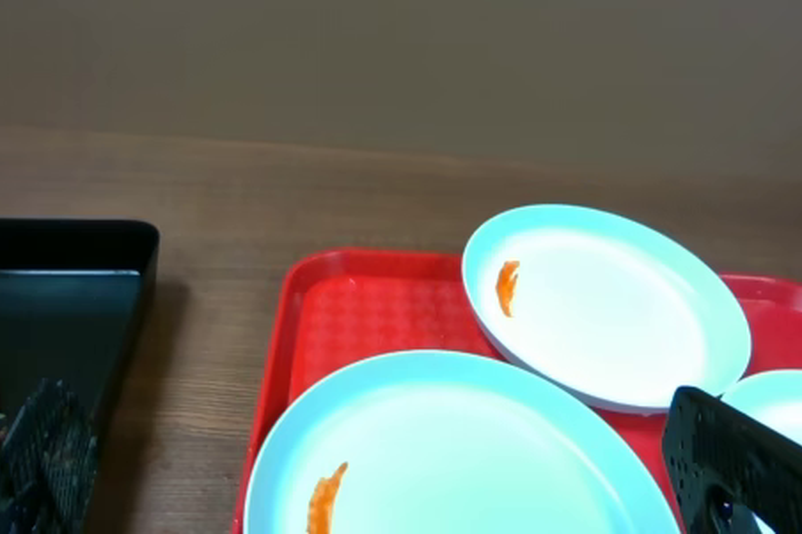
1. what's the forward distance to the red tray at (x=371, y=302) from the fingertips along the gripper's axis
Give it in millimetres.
255 mm
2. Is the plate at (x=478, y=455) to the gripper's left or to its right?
Right
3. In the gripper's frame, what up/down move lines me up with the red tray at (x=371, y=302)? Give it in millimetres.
Down by 152 mm
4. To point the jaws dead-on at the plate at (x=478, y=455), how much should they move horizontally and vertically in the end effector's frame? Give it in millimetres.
Right by 51 mm, down by 164 mm
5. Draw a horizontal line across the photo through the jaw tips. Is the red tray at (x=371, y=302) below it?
No
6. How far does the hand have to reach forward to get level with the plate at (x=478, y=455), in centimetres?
13.7 cm
